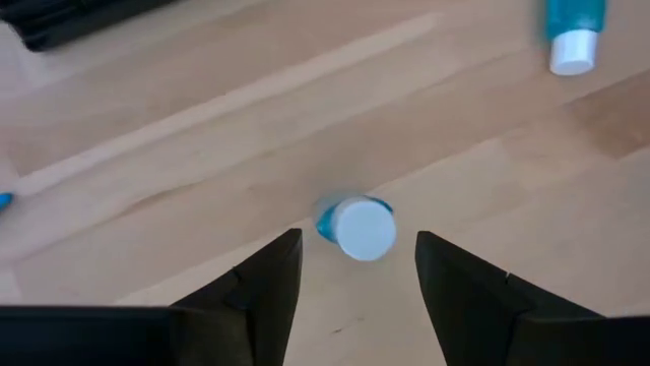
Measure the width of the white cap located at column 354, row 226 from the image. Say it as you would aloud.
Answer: two centimetres
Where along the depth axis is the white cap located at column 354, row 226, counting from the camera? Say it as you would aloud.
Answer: twelve centimetres
